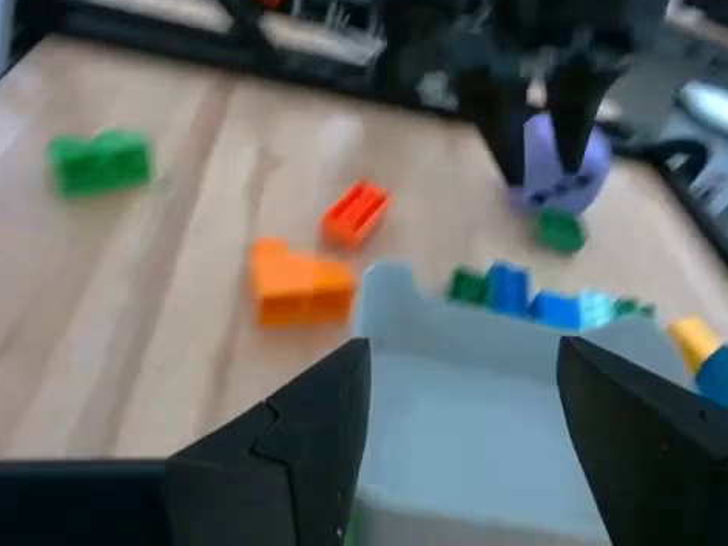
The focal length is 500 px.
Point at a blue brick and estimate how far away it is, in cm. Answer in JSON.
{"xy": [554, 307], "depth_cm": 37.1}
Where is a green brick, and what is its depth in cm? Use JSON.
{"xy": [101, 165], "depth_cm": 36.0}
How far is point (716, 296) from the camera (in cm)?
50.5
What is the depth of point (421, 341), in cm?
33.0
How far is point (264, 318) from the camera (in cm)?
32.4
